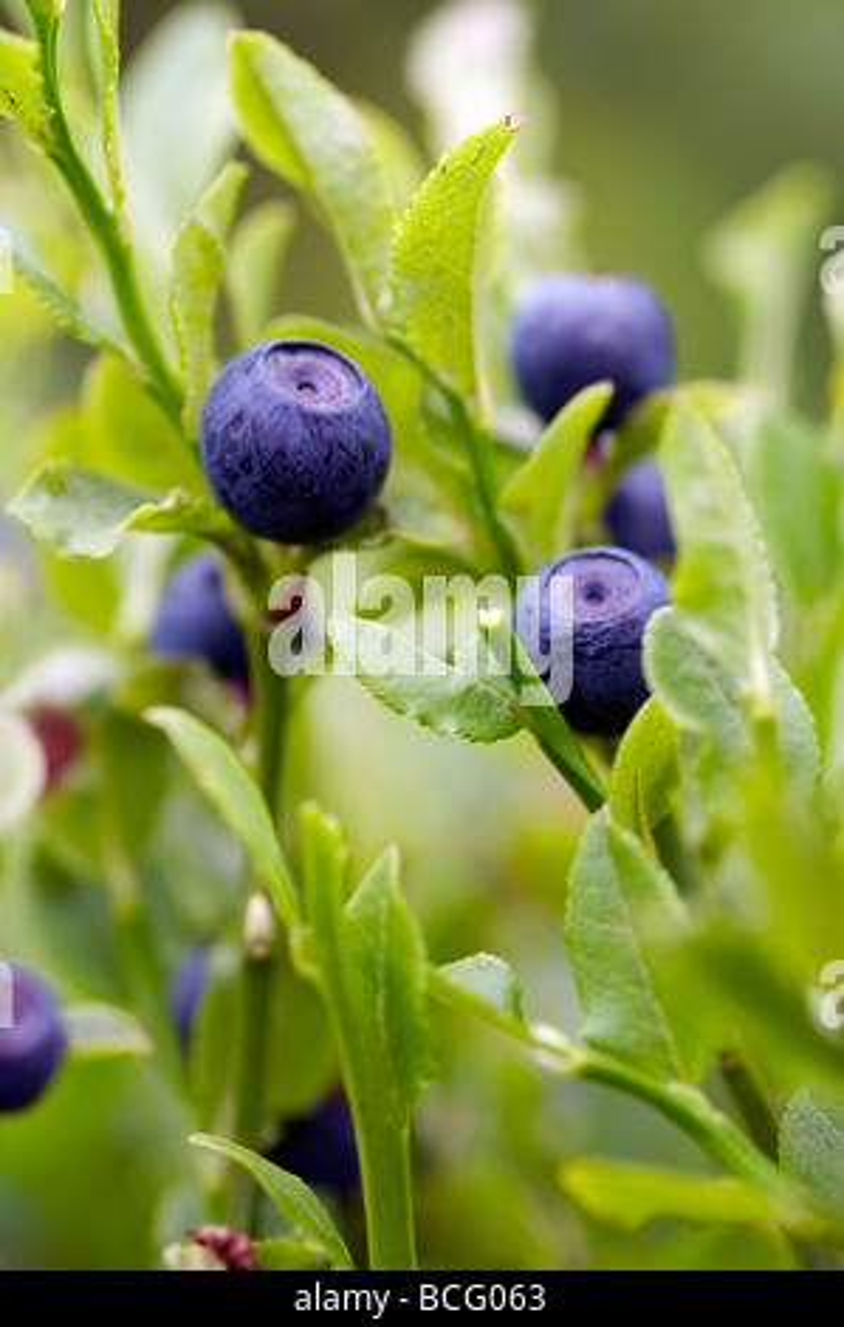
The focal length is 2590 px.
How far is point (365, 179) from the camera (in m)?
0.11
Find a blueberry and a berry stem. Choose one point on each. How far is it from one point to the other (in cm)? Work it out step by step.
Blueberry: pixel (294, 441), depth ≈ 9.9 cm
Berry stem: pixel (263, 961), depth ≈ 10.9 cm
Gap across the image ≈ 2.1 cm
Depth gap = 10.9 - 9.9 = 1.0 cm
Total distance = √(gap across the image² + depth gap²) = √(2.1² + 1.0²) = 2.3 cm
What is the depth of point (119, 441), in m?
0.12
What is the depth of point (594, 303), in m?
0.12
